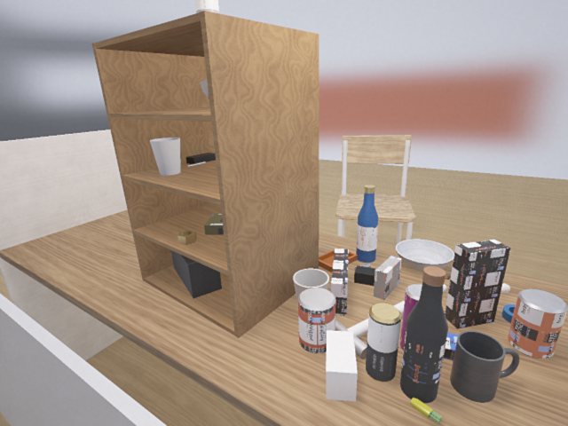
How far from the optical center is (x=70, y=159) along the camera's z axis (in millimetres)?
1302

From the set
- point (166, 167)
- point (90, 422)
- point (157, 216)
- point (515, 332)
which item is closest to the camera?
point (90, 422)

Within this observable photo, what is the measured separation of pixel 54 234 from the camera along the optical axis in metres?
1.279

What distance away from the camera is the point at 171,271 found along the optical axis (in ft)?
3.125

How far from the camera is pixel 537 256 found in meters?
2.233

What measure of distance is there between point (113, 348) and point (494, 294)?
160.9 cm

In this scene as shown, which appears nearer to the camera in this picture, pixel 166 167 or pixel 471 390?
pixel 471 390

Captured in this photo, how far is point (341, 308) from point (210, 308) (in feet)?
1.013

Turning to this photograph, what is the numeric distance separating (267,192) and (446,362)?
47.7 centimetres

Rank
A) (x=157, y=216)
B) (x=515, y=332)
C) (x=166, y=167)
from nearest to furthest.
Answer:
(x=515, y=332), (x=166, y=167), (x=157, y=216)

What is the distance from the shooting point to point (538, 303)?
59.5cm

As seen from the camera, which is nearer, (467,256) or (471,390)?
(471,390)

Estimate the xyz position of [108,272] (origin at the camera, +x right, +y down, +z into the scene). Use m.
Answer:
(-0.529, 0.181, 0.979)

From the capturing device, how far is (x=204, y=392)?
1.304 metres

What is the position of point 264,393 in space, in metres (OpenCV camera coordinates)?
(-0.035, 0.314, 0.563)

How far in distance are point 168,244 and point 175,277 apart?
0.183 meters

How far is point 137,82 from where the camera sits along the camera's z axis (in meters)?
0.803

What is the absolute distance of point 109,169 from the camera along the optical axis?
1.439m

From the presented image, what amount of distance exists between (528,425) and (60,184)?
1551 millimetres

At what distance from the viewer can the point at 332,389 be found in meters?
0.539

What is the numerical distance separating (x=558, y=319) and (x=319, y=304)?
1.389ft

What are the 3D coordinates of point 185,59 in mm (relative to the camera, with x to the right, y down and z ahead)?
(-270, -424, 893)
